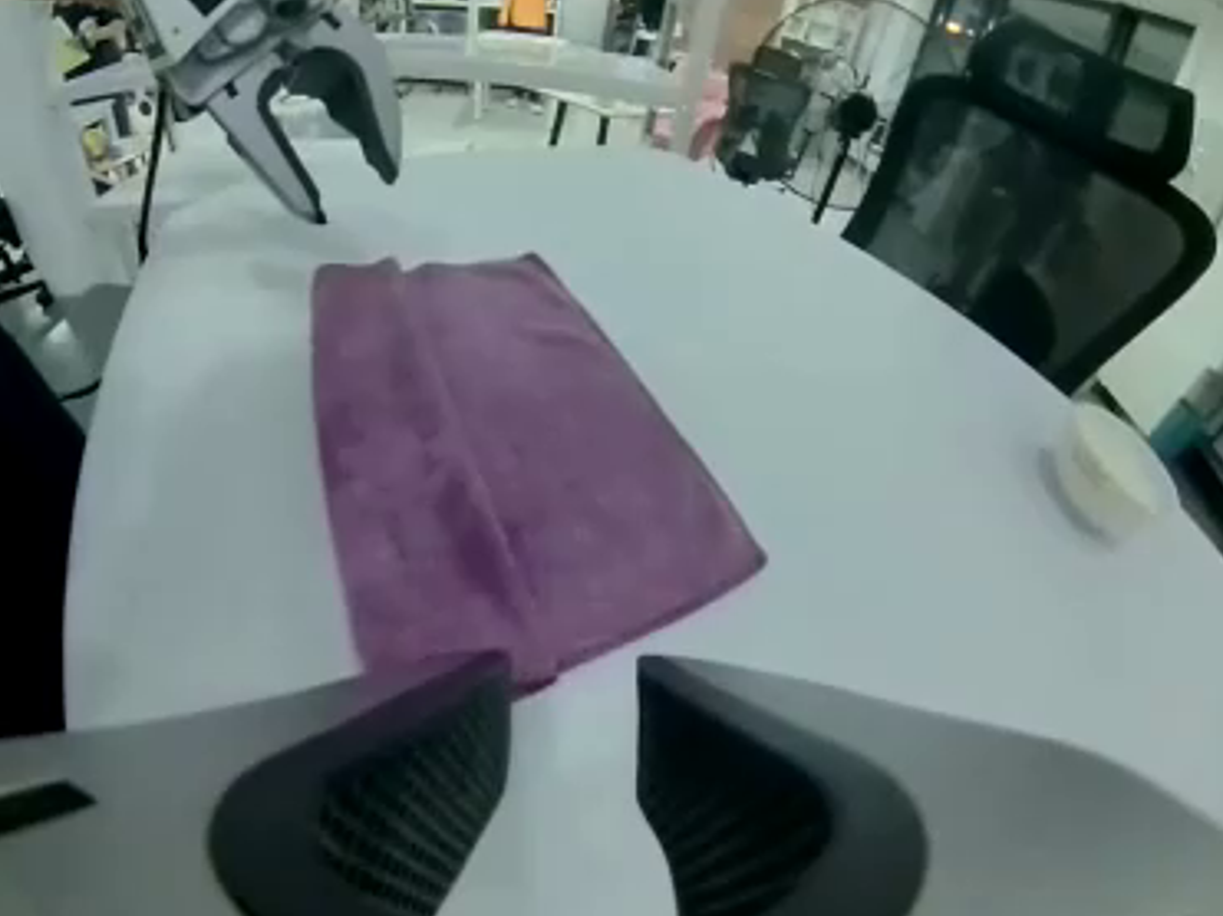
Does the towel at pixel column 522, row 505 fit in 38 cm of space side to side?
yep

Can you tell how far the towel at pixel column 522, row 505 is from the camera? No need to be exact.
22 cm from the camera.

